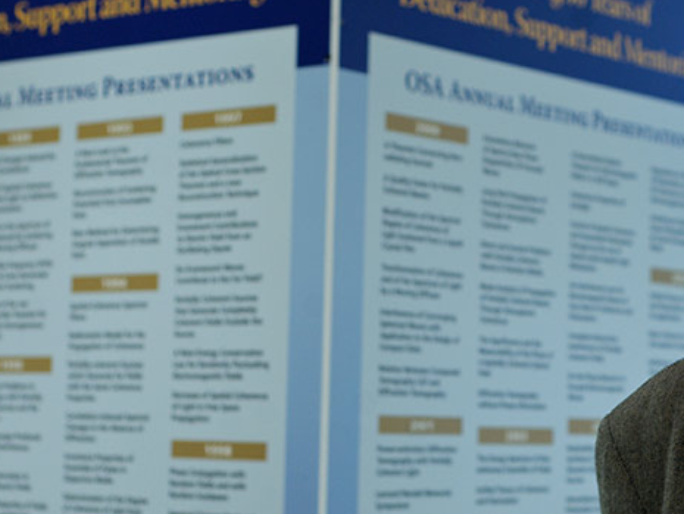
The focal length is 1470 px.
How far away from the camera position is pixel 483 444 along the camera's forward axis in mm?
3388

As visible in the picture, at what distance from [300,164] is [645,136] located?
1070 millimetres

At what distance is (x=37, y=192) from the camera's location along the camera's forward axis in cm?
361

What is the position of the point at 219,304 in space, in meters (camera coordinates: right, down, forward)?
(-0.27, 0.10, 3.28)

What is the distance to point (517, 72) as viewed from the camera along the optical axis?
355 cm

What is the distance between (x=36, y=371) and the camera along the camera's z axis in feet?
11.7

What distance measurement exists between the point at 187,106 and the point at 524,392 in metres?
1.03

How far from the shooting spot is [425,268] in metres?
3.30

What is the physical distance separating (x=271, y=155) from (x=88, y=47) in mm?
624

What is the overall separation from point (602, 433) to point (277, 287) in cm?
135

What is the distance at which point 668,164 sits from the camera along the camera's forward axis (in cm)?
383

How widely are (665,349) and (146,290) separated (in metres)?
1.36

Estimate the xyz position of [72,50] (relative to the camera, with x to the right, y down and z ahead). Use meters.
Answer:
(-0.64, -0.49, 3.60)

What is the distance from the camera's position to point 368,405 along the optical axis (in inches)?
125

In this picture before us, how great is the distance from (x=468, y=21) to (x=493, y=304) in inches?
26.2

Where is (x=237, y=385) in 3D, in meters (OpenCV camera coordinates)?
(-0.23, 0.28, 3.23)

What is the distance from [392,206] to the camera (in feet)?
10.7

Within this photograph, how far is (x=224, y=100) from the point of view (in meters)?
3.32
